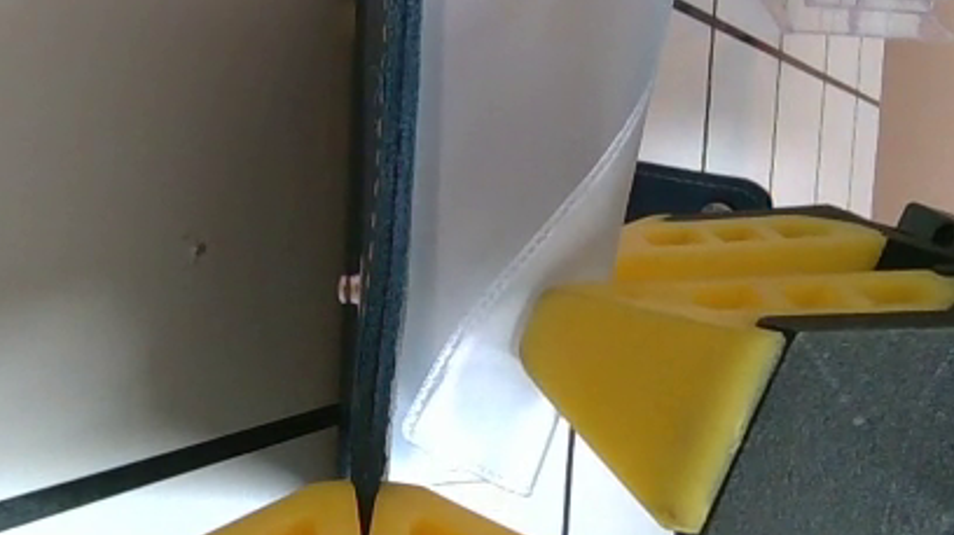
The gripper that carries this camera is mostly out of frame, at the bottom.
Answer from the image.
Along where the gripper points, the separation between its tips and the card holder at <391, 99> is 1.9 centimetres.
